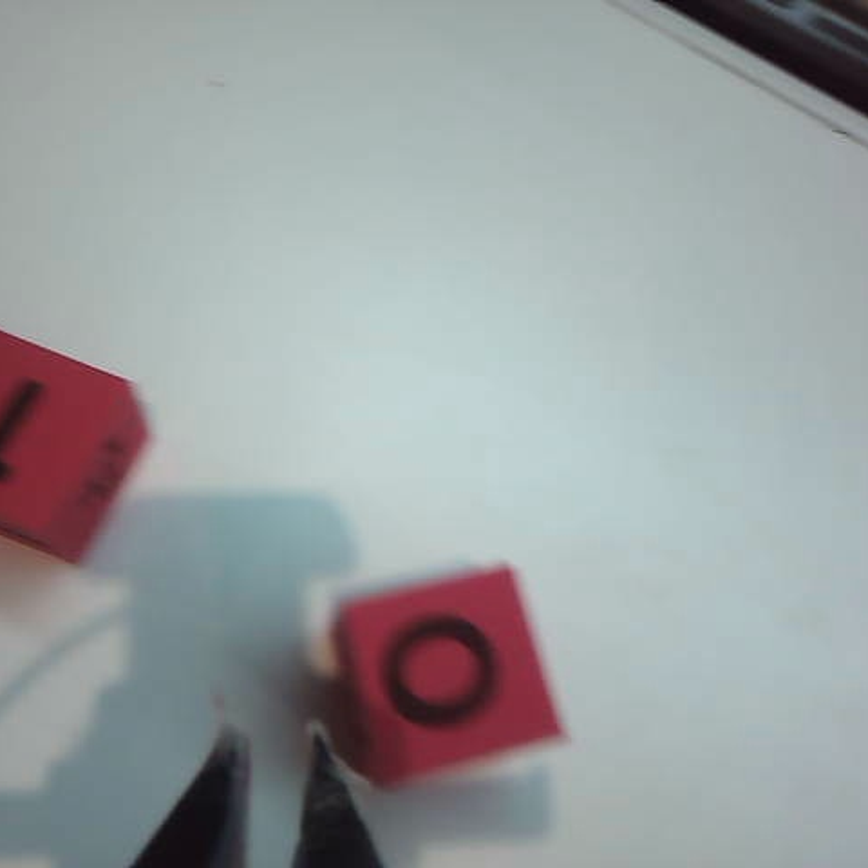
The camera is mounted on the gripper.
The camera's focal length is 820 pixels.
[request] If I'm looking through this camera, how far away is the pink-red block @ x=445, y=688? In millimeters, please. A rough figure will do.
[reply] About 217 millimeters
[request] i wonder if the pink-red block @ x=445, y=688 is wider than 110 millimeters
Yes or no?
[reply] No
